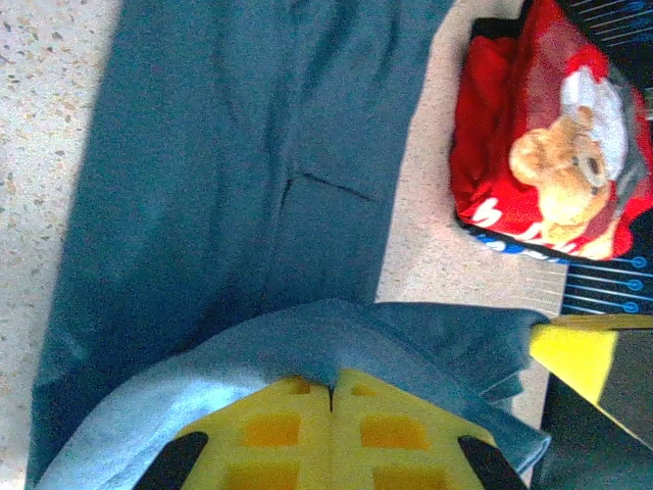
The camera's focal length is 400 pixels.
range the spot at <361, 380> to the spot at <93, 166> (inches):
6.6
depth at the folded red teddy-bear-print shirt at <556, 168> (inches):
13.5
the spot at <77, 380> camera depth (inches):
7.4
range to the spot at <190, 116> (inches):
8.2
